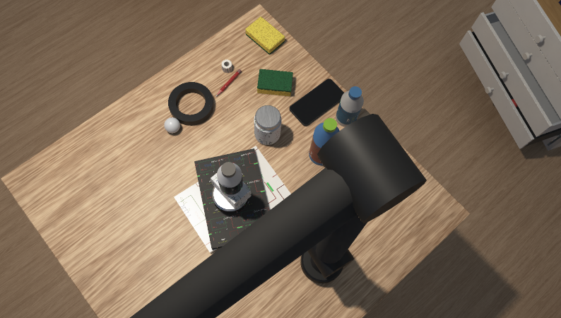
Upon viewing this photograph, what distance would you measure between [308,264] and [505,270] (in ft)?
3.638

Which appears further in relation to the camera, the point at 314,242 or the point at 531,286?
the point at 531,286

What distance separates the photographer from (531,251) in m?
1.917

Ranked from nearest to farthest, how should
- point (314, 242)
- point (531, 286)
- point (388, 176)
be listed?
point (388, 176) → point (314, 242) → point (531, 286)

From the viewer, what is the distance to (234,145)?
127.0 cm

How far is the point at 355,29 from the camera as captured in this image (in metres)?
2.252

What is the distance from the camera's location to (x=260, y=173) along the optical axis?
4.003 feet

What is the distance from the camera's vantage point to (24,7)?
7.309 ft

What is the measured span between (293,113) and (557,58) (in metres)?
0.965

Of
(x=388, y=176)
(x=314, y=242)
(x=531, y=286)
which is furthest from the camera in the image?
(x=531, y=286)

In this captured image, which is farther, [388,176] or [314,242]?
[314,242]

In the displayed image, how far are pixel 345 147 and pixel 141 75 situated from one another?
1.813 m

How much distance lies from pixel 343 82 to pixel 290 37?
798 mm

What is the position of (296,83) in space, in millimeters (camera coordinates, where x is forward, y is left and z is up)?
(1342, -43, 206)

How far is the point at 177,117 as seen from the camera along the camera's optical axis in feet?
4.152

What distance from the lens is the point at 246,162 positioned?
1229 mm

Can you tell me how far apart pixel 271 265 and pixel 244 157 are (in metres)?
0.739

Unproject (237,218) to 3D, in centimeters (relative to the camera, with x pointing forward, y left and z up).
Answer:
(117.8, 10.3, -14.0)

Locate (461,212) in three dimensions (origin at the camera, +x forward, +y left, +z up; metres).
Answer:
(1.229, -0.448, -0.132)

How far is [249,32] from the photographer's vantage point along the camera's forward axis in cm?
136.3

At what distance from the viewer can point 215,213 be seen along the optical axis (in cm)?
118.0

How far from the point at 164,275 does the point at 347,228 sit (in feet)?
2.091
